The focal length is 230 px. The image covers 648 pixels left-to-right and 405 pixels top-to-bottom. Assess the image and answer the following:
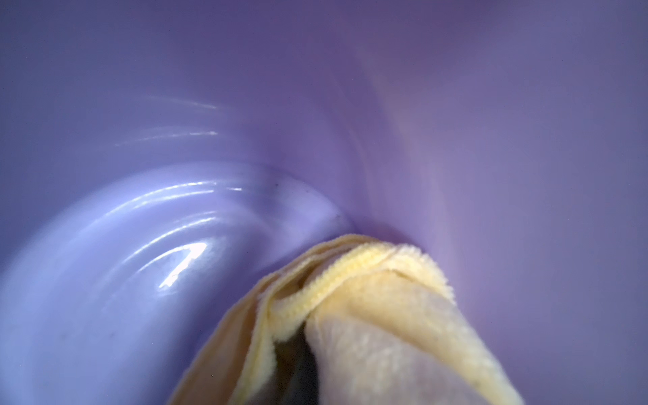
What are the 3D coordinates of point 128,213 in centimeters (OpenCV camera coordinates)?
(-7.2, 0.4, 8.3)

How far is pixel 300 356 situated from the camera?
7.1 centimetres

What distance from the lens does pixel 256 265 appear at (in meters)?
0.101

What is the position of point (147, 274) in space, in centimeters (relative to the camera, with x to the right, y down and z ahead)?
(-7.1, 2.7, 9.0)

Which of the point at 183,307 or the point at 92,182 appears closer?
the point at 92,182

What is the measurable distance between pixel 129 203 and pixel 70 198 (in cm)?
1.4

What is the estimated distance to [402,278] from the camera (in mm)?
69

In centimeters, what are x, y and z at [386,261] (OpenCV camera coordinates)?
(1.8, 1.7, 6.9)

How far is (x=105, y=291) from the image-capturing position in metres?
0.084

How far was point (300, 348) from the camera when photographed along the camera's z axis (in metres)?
0.071

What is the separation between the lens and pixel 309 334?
2.70 inches

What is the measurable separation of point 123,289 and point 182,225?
3.0cm

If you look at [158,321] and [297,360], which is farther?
[158,321]

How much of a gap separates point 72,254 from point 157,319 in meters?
0.037

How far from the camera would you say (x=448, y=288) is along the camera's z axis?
0.227ft

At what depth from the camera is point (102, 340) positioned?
0.085 m

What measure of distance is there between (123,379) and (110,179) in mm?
72

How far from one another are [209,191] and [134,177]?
25 millimetres

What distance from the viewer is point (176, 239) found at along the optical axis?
92 millimetres

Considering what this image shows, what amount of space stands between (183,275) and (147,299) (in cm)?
1.5
